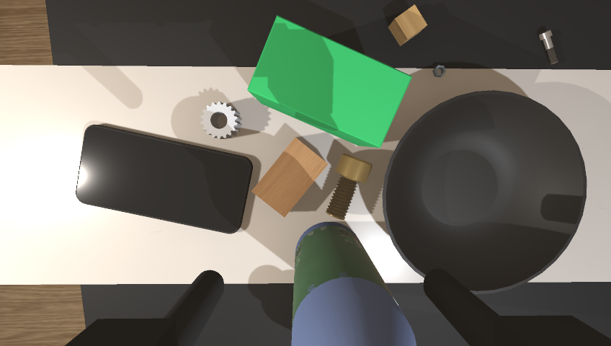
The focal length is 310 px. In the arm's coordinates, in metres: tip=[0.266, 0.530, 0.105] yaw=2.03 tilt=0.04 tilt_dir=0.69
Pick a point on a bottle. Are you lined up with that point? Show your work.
Bottle: at (342, 294)
Spot straight below the gripper: (311, 208)
Error right in the image: about 0.011 m
Error up in the image: about -0.013 m
Image right, in the arm's axes = (cos(yaw), sin(yaw)) = (cos(2.03), sin(2.03)) = (-0.443, 0.896)
Image up, in the arm's axes = (-sin(yaw), cos(yaw)) = (-0.896, -0.443)
Move = error right * image right + error up * image up = 0.011 * (-0.443, 0.896) + (-0.013) * (-0.896, -0.443) = (0.007, 0.016) m
Target = tip + move = (0.266, 0.530) + (0.007, 0.016) = (0.273, 0.546) m
Length of the move = sqrt(0.007^2 + 0.016^2) = 0.017 m
Lined up (within 0.02 m)? 0.017 < 0.02, so yes
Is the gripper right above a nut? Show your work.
Nut: at (441, 68)
Spot straight below the gripper: (311, 208)
Error right in the image: about 0.123 m
Error up in the image: about 0.137 m
Image right, in the arm's axes = (cos(yaw), sin(yaw)) = (cos(2.03), sin(2.03)) = (-0.443, 0.896)
Image up, in the arm's axes = (-sin(yaw), cos(yaw)) = (-0.896, -0.443)
Move = error right * image right + error up * image up = 0.123 * (-0.443, 0.896) + 0.137 * (-0.896, -0.443) = (-0.177, 0.050) m
Target = tip + move = (0.266, 0.530) + (-0.177, 0.050) = (0.089, 0.580) m
Length of the move = sqrt((-0.177)^2 + 0.050^2) = 0.184 m
Lined up (within 0.02 m)? 0.184 >= 0.02, so no
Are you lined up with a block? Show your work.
Block: at (290, 177)
Spot straight below the gripper: (311, 208)
Error right in the image: about -0.021 m
Error up in the image: about 0.035 m
Image right, in the arm's axes = (cos(yaw), sin(yaw)) = (cos(2.03), sin(2.03)) = (-0.443, 0.896)
Image up, in the arm's axes = (-sin(yaw), cos(yaw)) = (-0.896, -0.443)
Move = error right * image right + error up * image up = -0.021 * (-0.443, 0.896) + 0.035 * (-0.896, -0.443) = (-0.022, -0.034) m
Target = tip + move = (0.266, 0.530) + (-0.022, -0.034) = (0.244, 0.496) m
Length of the move = sqrt((-0.022)^2 + (-0.034)^2) = 0.040 m
Lined up (within 0.02 m)? 0.040 >= 0.02, so no
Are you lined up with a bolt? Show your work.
Bolt: at (347, 184)
Spot straight below the gripper: (311, 208)
Error right in the image: about 0.032 m
Error up in the image: about 0.029 m
Image right, in the arm's axes = (cos(yaw), sin(yaw)) = (cos(2.03), sin(2.03)) = (-0.443, 0.896)
Image up, in the arm's axes = (-sin(yaw), cos(yaw)) = (-0.896, -0.443)
Move = error right * image right + error up * image up = 0.032 * (-0.443, 0.896) + 0.029 * (-0.896, -0.443) = (-0.040, 0.016) m
Target = tip + move = (0.266, 0.530) + (-0.040, 0.016) = (0.226, 0.546) m
Length of the move = sqrt((-0.040)^2 + 0.016^2) = 0.043 m
Lined up (within 0.02 m)? 0.043 >= 0.02, so no
